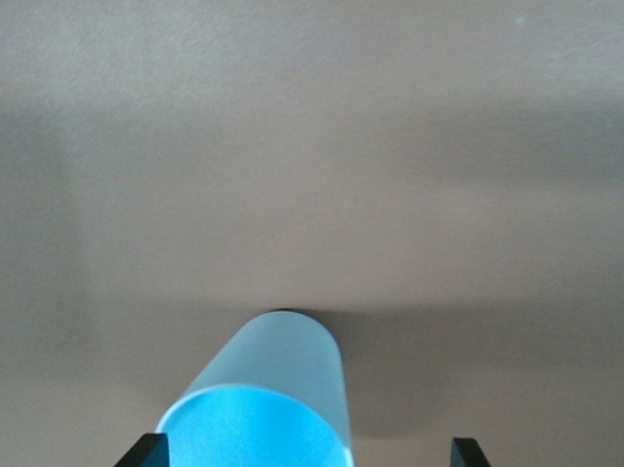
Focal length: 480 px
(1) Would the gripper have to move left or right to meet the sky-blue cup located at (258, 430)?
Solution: left
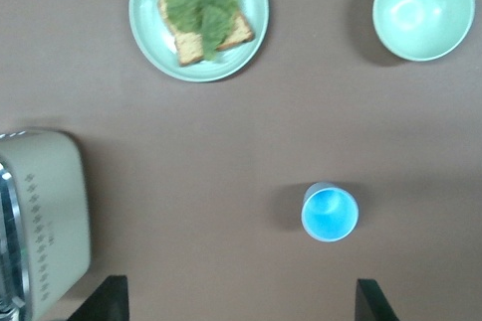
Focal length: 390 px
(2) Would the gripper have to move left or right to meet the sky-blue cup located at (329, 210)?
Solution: right
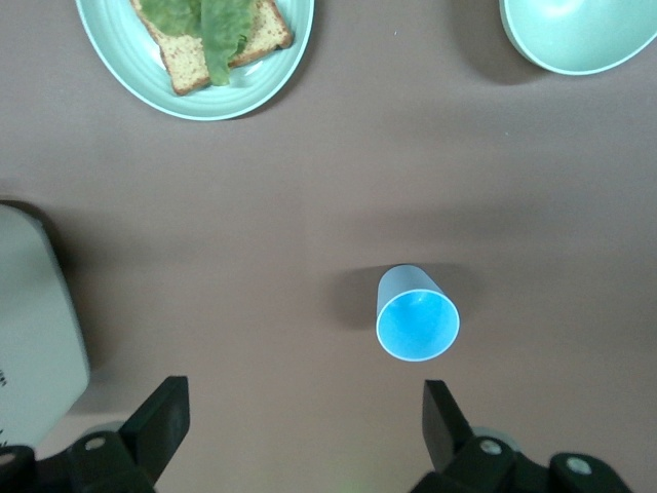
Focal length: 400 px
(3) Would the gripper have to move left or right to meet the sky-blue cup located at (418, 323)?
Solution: right
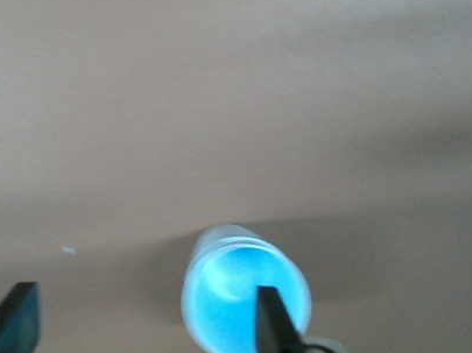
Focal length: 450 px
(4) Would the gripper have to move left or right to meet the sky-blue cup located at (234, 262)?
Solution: right
